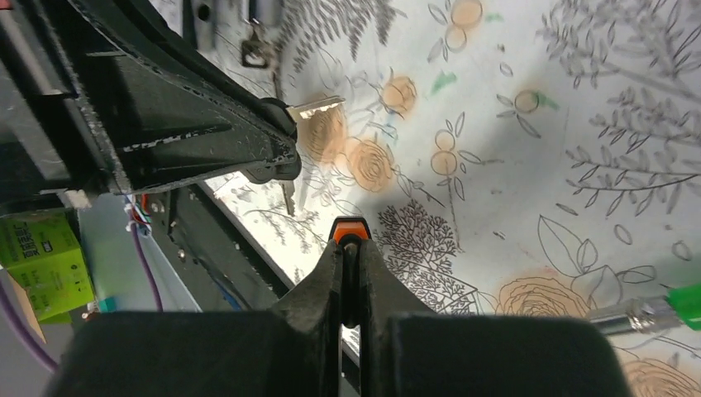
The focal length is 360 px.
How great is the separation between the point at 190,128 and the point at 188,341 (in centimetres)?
15.0

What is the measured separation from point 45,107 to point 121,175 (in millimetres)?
37

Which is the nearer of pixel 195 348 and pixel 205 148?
pixel 195 348

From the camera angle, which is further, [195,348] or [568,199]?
[568,199]

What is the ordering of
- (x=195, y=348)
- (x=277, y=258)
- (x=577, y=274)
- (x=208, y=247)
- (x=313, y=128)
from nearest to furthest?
(x=195, y=348), (x=577, y=274), (x=313, y=128), (x=277, y=258), (x=208, y=247)

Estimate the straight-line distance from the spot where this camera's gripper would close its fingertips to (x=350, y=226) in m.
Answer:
0.013

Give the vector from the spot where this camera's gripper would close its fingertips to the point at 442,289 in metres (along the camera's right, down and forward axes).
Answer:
(0.045, 0.025, 0.026)

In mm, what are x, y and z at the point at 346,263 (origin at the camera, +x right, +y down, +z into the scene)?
(-2, 20, 118)

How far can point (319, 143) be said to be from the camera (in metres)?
0.210

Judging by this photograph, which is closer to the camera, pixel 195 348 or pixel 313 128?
pixel 195 348

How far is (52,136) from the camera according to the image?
0.444 feet

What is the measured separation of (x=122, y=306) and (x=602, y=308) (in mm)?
728

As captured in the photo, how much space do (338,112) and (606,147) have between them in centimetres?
12.5

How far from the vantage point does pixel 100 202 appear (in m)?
0.571

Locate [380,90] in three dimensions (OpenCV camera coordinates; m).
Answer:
(0.013, -0.055, 0.175)

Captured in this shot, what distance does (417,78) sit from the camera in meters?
0.160

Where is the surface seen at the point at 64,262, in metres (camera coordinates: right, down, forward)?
(-0.565, 0.117, 0.689)

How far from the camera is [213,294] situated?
1.141ft

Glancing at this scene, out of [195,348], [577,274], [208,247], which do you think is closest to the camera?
[195,348]

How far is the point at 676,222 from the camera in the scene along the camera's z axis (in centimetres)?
11.2

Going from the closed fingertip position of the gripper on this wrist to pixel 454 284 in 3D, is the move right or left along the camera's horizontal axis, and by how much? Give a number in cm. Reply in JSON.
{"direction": "right", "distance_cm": 4.9}

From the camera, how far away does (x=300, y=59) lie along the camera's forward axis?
8.10 inches

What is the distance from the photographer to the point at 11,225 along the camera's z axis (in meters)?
0.686

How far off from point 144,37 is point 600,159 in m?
0.176

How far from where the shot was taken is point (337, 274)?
0.339 ft

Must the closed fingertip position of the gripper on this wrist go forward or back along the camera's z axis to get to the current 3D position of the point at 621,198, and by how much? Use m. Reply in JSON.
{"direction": "back", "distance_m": 0.029}

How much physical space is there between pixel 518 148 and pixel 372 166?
74 millimetres
